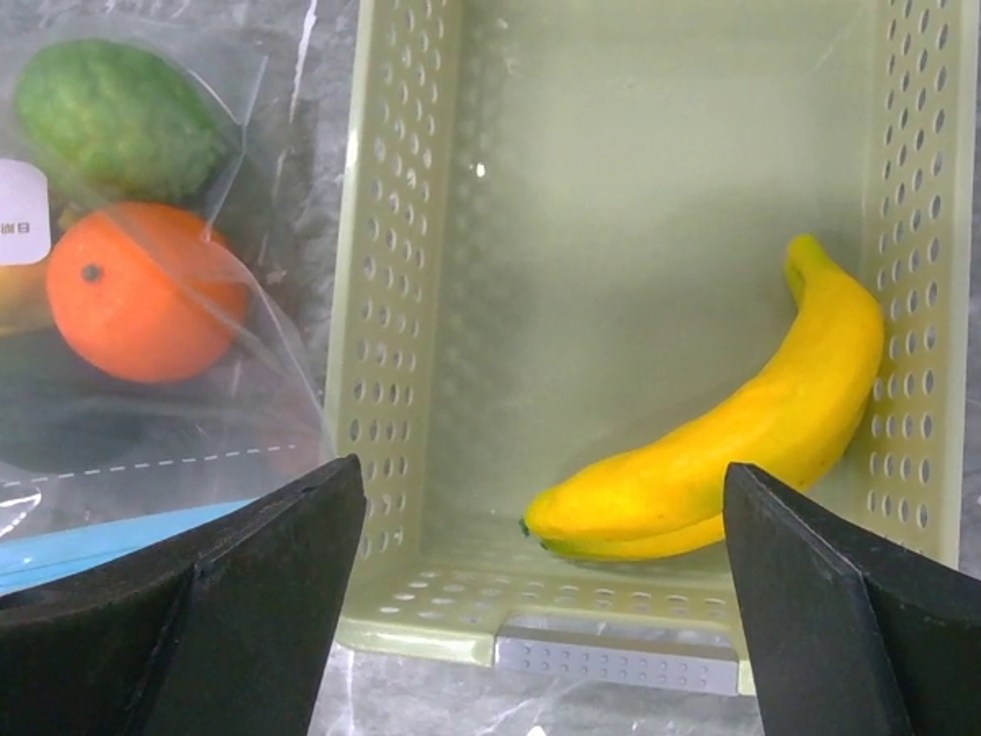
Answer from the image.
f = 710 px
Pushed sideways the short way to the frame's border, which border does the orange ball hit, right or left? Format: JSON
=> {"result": "left"}
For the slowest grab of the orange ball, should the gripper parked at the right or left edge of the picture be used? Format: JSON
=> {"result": "right"}
